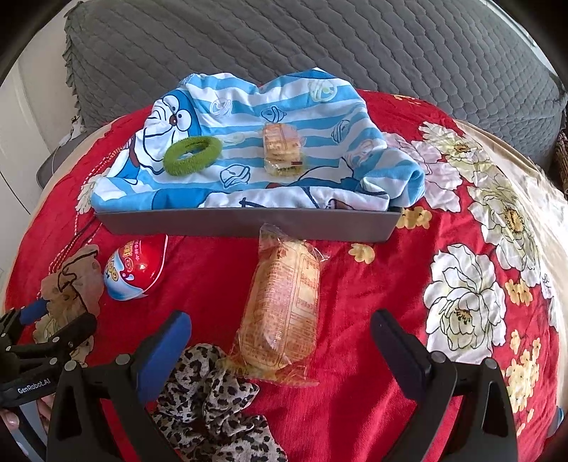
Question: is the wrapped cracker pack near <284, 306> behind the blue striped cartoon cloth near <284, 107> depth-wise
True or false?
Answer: False.

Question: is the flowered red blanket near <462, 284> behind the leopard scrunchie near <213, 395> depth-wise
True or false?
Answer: True.

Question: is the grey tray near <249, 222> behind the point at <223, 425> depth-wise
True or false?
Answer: True.

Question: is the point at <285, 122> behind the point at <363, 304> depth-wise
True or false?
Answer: True.

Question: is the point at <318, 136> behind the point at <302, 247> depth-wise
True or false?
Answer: True.

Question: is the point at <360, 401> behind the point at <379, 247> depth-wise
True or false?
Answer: False.

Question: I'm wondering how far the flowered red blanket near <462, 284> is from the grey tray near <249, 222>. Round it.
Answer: Approx. 18 cm.

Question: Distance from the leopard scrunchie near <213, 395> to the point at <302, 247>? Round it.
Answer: Approx. 11 cm.

